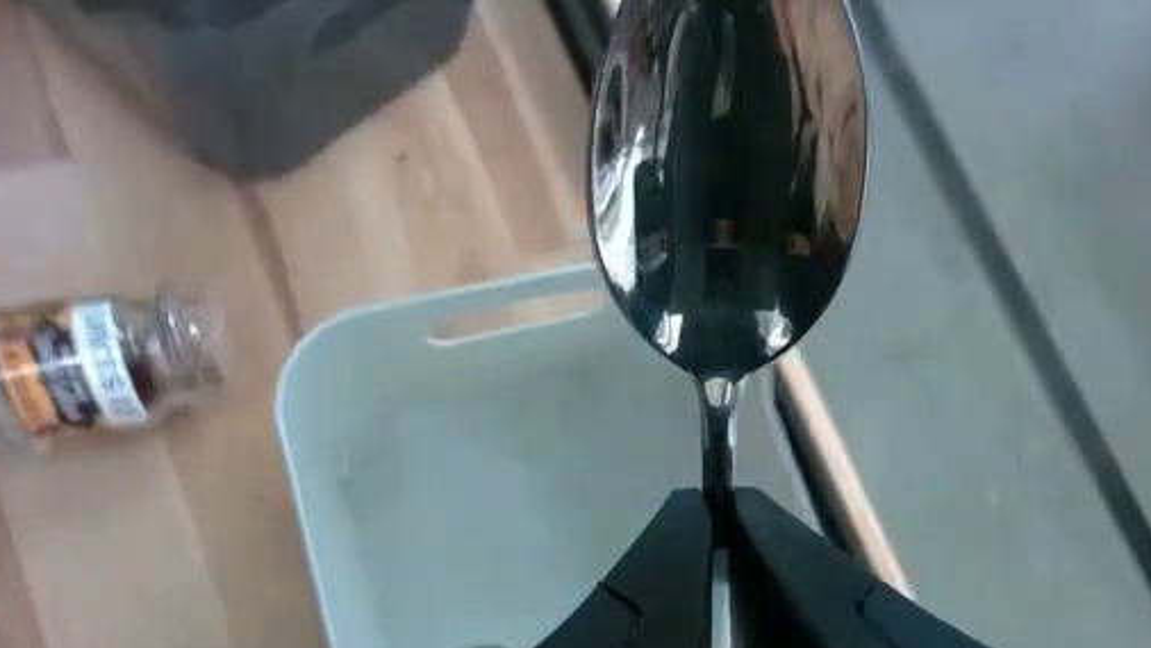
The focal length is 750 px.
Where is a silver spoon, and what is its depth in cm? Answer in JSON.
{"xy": [726, 169], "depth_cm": 9.4}
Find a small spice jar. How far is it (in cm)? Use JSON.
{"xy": [94, 360], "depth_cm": 19.8}
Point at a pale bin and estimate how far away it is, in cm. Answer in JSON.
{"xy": [508, 487], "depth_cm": 26.0}
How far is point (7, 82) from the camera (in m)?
0.25
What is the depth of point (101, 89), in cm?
25.7
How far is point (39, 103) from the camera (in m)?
0.25
